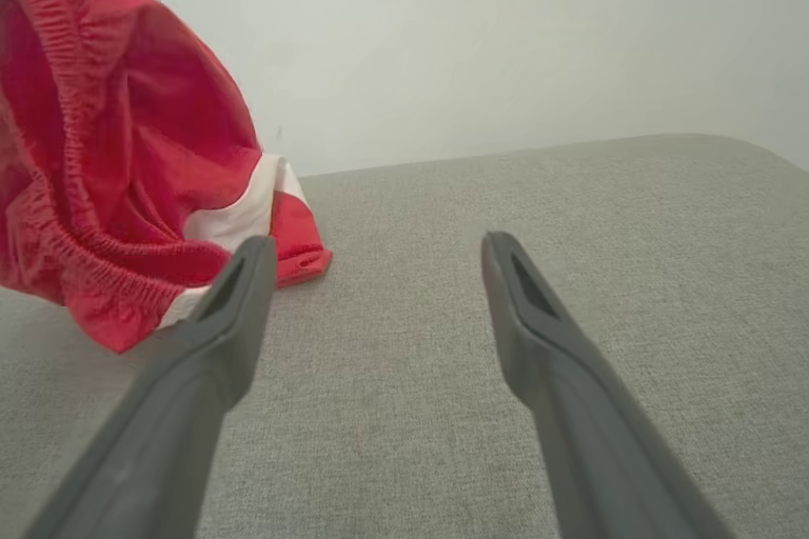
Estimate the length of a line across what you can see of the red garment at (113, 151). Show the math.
True size ≈ 14.5 cm
Edges: (34, 293), (184, 25)
Size in pixels = sqrt((184 - 34)^2 + (293 - 25)^2) = 307 px
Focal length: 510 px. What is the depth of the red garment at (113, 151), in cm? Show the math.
Depth = focal length * true size / size in pixels = 510 * 14.5 / 307 = 24.1 cm
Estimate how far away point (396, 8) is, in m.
0.59
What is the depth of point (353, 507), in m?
0.21
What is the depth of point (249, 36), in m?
0.60
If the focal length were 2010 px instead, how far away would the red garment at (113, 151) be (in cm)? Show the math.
Depth = focal length * true size / size in pixels = 2010 * 14.5 / 307 = 94.9 cm
